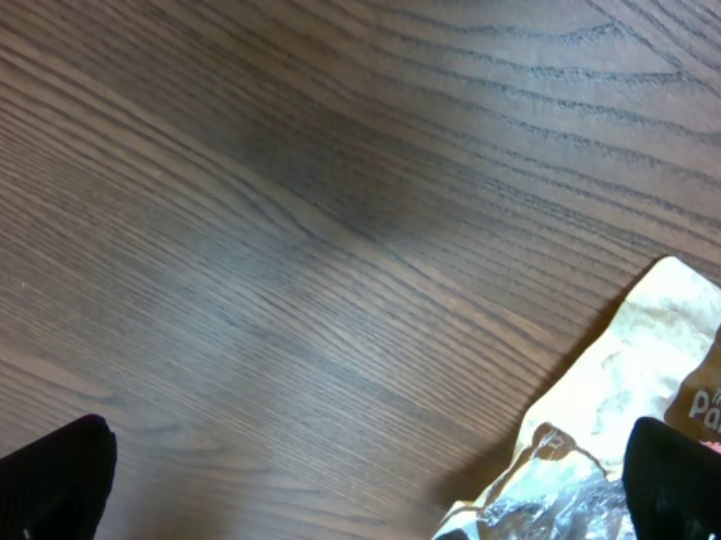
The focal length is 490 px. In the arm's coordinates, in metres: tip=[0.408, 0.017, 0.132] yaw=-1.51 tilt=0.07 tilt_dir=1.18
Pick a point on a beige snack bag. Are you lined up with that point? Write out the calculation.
Beige snack bag: pixel (690, 365)
Where the gripper would land: (381, 220)
Error right in the picture: about 0.144 m
Error up in the picture: about -0.060 m
Picture right, in the arm's axes = (cos(yaw), sin(yaw)) = (cos(-1.51), sin(-1.51)) = (0.061, -0.998)
Picture up, in the arm's axes = (-sin(yaw), cos(yaw)) = (0.998, 0.061)
Move = error right * picture right + error up * picture up = 0.144 * (0.061, -0.998) + (-0.060) * (0.998, 0.061) = (-0.051, -0.147) m
New position = tip + move = (0.408, 0.017) + (-0.051, -0.147) = (0.357, -0.130) m
Length of the move = sqrt((-0.051)^2 + (-0.147)^2) = 0.156 m
Lined up (within 0.02 m)? 0.156 >= 0.02, so no
